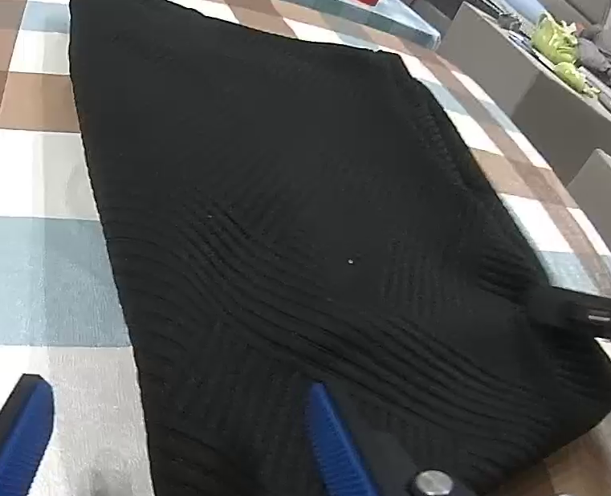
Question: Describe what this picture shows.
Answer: A black ribbed piece of fabric lies spread over a checked surface, with blue and black gripper fingers at the bottom edge.

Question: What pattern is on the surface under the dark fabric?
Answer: It has a checked pattern in brown, white and grayish blue.

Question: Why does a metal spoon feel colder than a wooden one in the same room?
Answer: Metal conducts heat away from your hand faster than wood does.

Question: Depth estimate for the surface at (199,194), please. [millimetres]
Answer: 230

Question: What distance separates the surface at (483,67) from the camera, in millimetres?
Answer: 1046

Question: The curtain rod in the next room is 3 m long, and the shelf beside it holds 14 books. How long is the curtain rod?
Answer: 3 m

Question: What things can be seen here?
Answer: There is a black ribbed cloth, a checked table covering, blue and black gripper fingers, and some yellow-green items in the background.

Question: Need depth of the surface at (230,255) from the camera. [millimetres]
Answer: 215

Question: I need the actual distance from the black ribbed knit garment at (298,233) to the surface at (103,52), not the on-screen one. [millimetres]
Answer: 178

